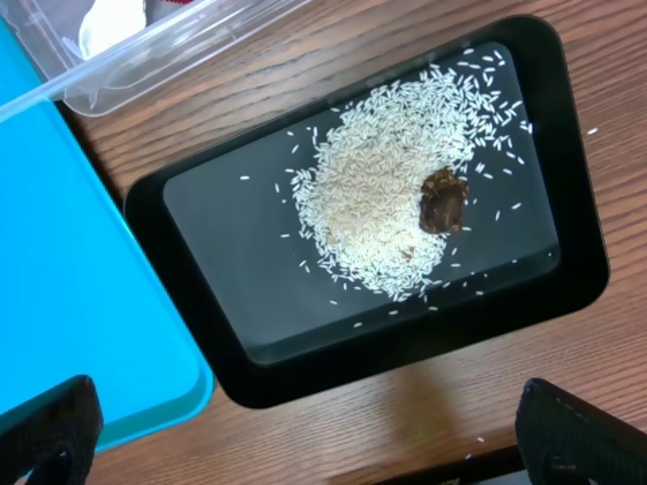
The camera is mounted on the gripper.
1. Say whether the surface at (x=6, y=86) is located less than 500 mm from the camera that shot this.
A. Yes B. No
A. Yes
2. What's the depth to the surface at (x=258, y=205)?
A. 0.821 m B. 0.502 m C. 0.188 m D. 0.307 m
D. 0.307 m
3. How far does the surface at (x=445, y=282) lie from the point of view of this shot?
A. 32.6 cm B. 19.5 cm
A. 32.6 cm
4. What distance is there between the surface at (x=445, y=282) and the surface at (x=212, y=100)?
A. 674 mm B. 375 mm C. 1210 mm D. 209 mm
D. 209 mm
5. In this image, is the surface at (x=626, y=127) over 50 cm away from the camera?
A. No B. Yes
A. No
